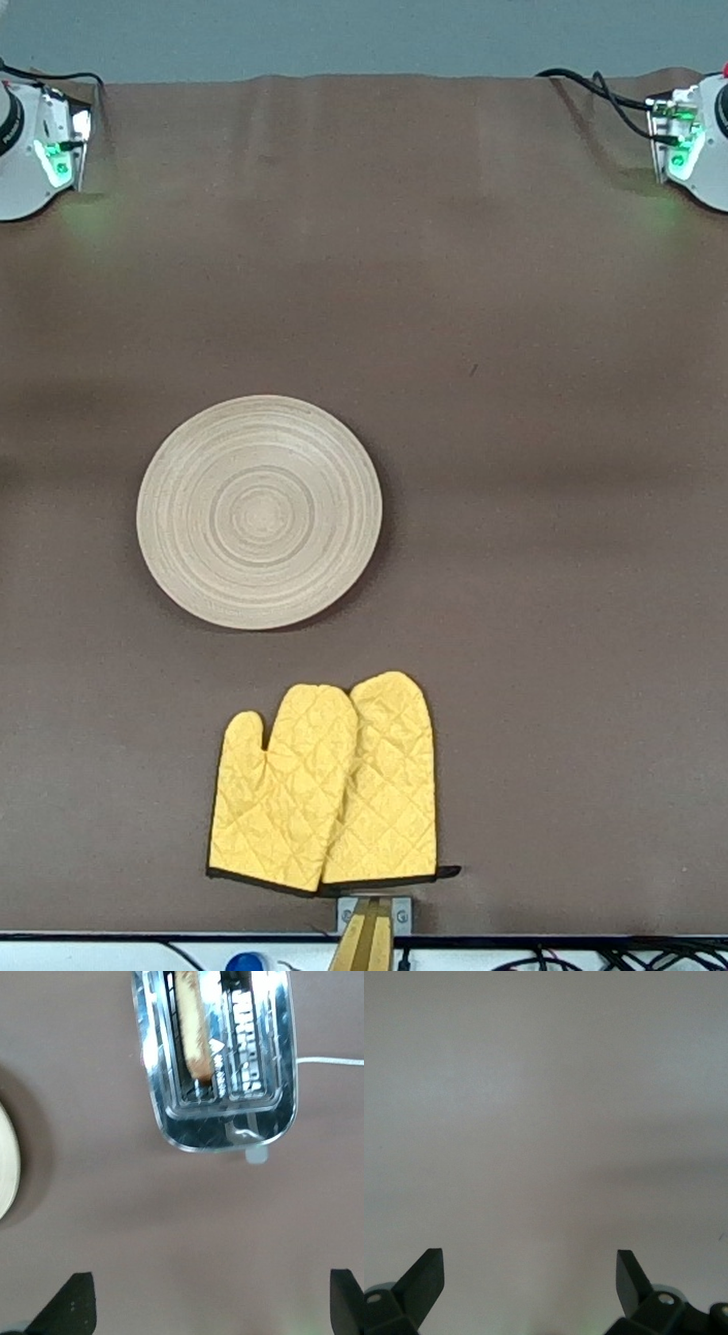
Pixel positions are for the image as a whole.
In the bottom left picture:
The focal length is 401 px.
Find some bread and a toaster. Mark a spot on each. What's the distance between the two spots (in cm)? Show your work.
Bread: pixel (191, 1023), depth ~ 39.9 cm
Toaster: pixel (212, 1023), depth ~ 39.9 cm
Gap in the image plane ~ 2.2 cm
Depth gap = 39.9 - 39.9 = 0.0 cm
Total distance = sqrt(gap in the image plane**2 + depth gap**2) = sqrt(2.2**2 + 0.0**2) = 2.2 cm
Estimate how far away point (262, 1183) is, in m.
0.613
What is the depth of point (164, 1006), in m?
0.394
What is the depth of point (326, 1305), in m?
0.653
